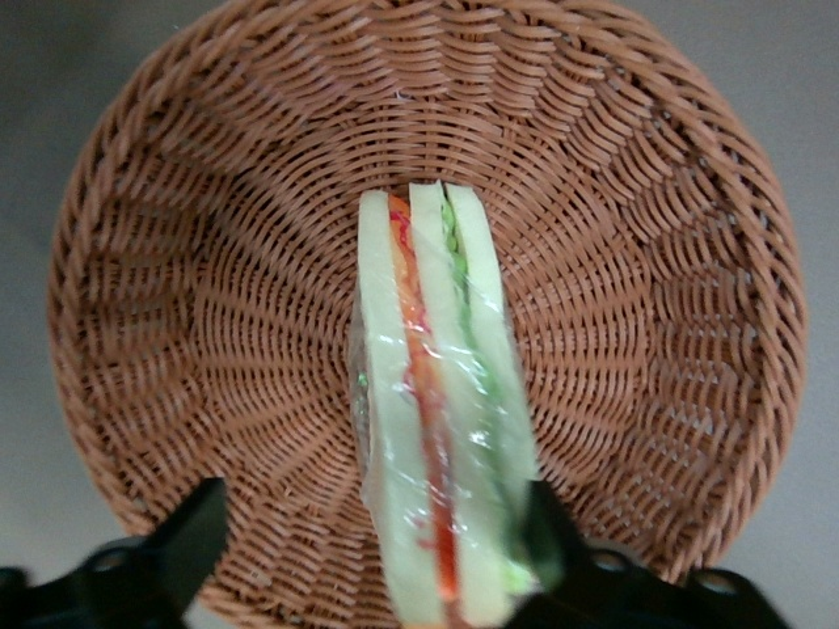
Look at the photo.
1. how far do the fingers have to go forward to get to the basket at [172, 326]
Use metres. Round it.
0.09 m
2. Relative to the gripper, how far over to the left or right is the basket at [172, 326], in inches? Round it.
left: 4 in
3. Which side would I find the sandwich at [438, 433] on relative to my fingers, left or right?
right
